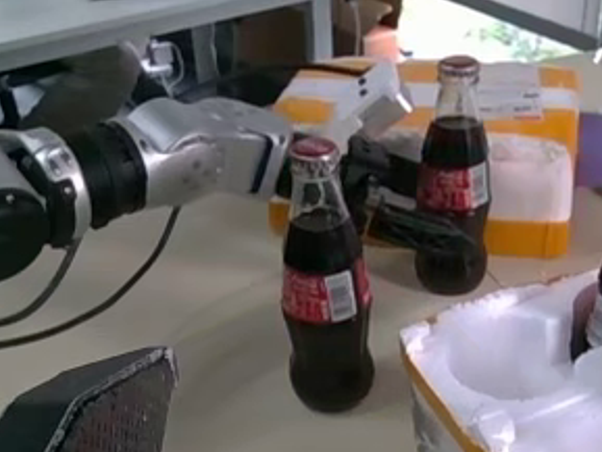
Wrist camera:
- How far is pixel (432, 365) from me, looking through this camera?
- 41.3 centimetres.
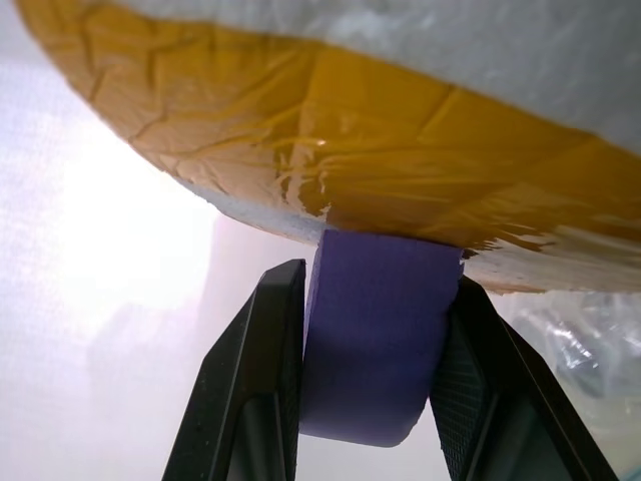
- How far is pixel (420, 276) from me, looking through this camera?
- 7.2 centimetres.
